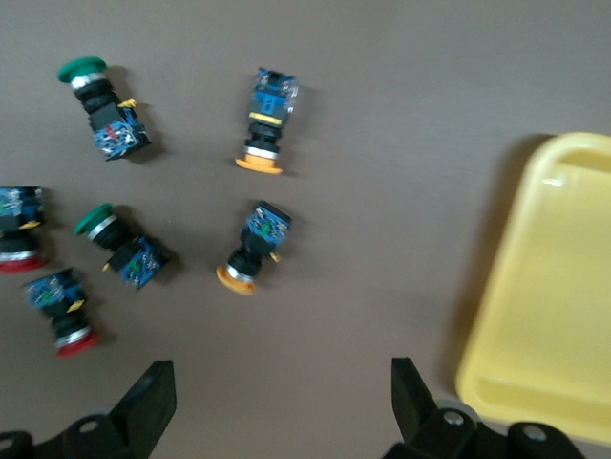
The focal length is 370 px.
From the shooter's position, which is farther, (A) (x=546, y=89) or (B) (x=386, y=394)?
(B) (x=386, y=394)

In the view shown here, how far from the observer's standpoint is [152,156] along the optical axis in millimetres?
337

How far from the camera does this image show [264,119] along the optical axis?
290mm

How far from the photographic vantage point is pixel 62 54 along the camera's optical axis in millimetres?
321

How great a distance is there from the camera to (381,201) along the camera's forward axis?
33.4 centimetres

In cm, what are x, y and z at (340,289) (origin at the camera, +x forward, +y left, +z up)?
(35.4, -3.1, -5.6)

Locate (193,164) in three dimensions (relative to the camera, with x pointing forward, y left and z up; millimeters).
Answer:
(337, 104, 60)

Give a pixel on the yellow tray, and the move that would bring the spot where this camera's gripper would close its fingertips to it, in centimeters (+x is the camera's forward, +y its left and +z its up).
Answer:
(554, 296), offset (17.9, -24.2, -0.2)

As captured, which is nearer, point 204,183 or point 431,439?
point 431,439

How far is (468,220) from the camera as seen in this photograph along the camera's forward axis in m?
0.332

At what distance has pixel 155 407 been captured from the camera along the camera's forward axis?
0.427 feet

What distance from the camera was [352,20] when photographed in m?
0.305

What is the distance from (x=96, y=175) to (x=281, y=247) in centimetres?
18.5

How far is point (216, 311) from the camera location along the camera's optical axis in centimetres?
36.6

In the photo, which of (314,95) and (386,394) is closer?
(314,95)

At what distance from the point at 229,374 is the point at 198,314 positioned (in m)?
0.072

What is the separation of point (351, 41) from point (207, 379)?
1.149ft

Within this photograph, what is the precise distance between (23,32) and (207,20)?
16.3cm
